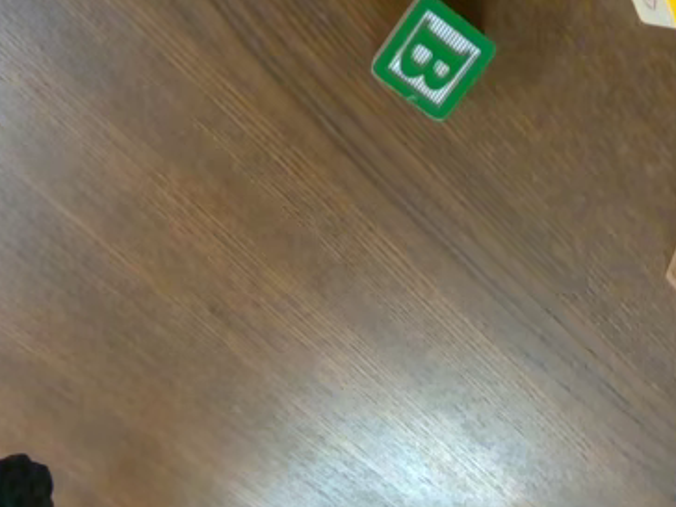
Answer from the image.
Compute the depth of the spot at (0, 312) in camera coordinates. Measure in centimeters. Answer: Approximately 28.8 centimeters
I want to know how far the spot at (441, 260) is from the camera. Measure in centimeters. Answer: Approximately 25.7 centimeters
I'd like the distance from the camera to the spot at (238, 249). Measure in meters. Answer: Approximately 0.263 meters
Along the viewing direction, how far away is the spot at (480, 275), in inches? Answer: Approximately 10.2 inches
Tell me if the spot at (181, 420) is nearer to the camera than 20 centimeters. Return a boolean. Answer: False
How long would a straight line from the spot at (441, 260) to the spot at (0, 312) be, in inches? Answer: Approximately 8.2 inches
